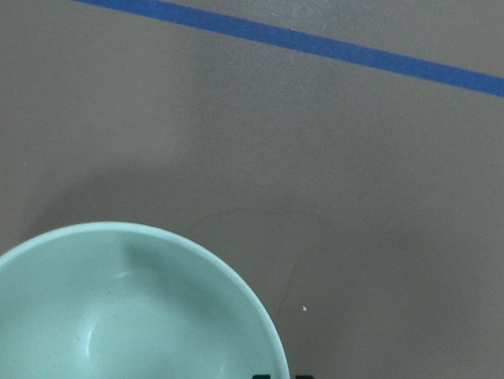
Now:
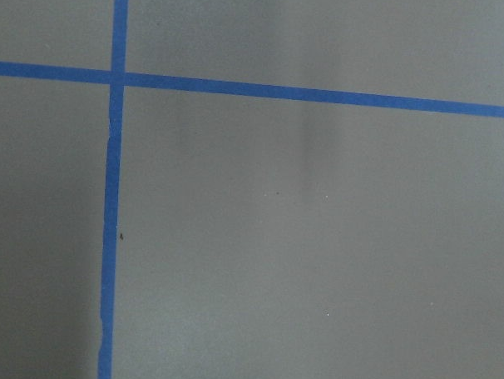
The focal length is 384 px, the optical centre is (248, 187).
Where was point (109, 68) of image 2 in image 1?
out of view
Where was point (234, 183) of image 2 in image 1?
out of view
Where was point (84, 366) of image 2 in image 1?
out of view
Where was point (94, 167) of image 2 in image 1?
out of view
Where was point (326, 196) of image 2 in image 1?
out of view
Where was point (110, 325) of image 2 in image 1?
out of view
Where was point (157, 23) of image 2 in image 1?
out of view
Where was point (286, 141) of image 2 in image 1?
out of view
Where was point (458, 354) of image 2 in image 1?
out of view
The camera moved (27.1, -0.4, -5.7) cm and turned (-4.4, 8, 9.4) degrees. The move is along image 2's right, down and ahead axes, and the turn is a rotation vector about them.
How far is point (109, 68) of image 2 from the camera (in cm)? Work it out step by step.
In image 1: out of view, so can't triangulate
Estimated depth ≈ 28.9 cm
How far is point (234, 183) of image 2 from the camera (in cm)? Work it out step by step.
In image 1: out of view, so can't triangulate
Estimated depth ≈ 30.9 cm
